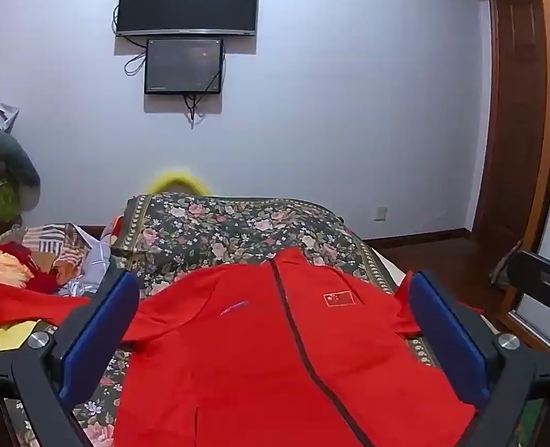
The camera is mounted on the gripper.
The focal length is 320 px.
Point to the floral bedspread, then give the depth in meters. (219, 225), 1.0 m
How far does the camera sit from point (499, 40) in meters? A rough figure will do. 1.6 m
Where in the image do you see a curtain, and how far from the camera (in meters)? Not in the image
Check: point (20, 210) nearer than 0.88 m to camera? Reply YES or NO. NO
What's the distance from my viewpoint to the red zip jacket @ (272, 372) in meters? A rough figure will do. 0.5 m
